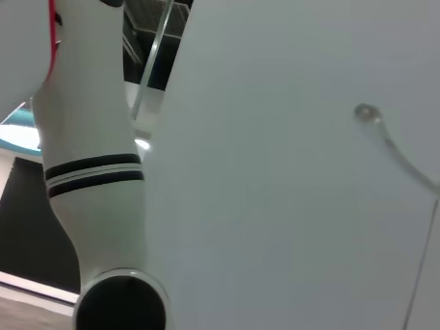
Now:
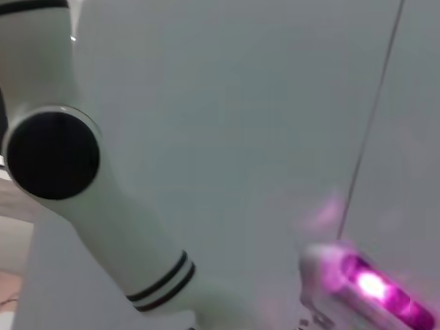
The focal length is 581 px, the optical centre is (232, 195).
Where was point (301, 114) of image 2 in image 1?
[349, 272]
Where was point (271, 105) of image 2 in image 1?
[319, 261]
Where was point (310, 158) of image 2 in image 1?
[358, 316]
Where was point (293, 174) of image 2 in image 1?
out of view
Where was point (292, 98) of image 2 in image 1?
[339, 255]
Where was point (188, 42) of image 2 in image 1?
[240, 198]
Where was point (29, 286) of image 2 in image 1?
out of view
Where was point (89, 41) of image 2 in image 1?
[148, 194]
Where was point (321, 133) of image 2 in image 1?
[369, 291]
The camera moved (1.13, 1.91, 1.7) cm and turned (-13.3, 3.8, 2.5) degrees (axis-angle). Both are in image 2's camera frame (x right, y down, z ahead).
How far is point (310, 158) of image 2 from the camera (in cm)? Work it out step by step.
Same point in image 1: (358, 316)
Lens distortion: small
Without the rotation = (358, 316) rotated by (13.3, -3.8, -2.5) degrees = (318, 174)
Disparity in y = 174 − 158 = 16 px
Pixels from centre = 174 − 195 = -21 px
Depth = (focal length × move down − pixels from centre × move ahead) ÷ disparity = (581 × 1.91 − (-21) × 1.7) ÷ 16 = (1109.71 − (-35.7)) ÷ 16 = 1145.41 ÷ 16 = 71.6 cm
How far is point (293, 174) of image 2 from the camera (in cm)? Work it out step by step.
Same point in image 1: out of view, so can't triangulate
Depth ≈ 72.8 cm
